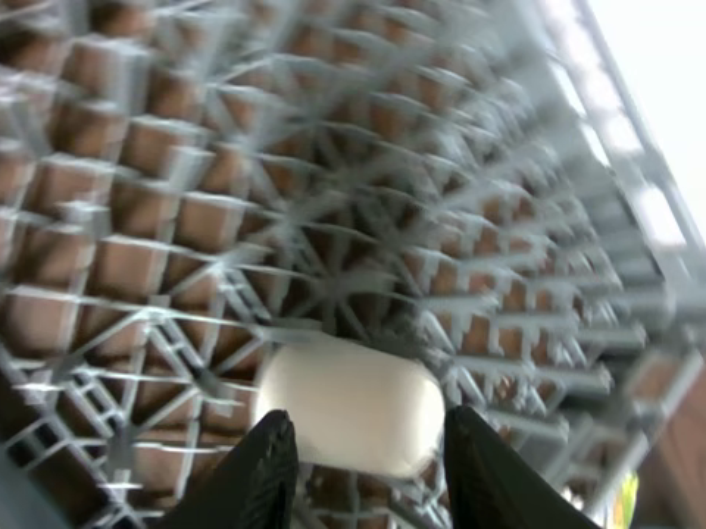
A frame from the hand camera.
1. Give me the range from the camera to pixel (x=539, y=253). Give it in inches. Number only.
16.4
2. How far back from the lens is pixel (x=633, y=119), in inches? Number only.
14.8
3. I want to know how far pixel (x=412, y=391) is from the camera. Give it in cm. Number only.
24.6
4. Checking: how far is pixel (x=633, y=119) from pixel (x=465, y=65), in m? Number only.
0.142
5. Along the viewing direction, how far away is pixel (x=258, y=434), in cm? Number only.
8.2
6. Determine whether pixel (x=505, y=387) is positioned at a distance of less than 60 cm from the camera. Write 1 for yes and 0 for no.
1
